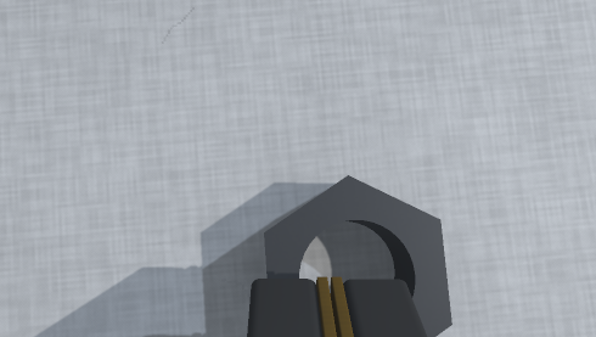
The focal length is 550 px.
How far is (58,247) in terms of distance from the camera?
135 mm

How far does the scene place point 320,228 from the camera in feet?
0.388

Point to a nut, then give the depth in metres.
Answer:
(400, 237), 0.119 metres

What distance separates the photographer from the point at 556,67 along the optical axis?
146mm

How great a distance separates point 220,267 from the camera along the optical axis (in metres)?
0.136

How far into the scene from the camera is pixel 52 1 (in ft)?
0.467

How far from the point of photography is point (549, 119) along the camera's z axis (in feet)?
0.474

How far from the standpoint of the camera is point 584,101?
0.145 m
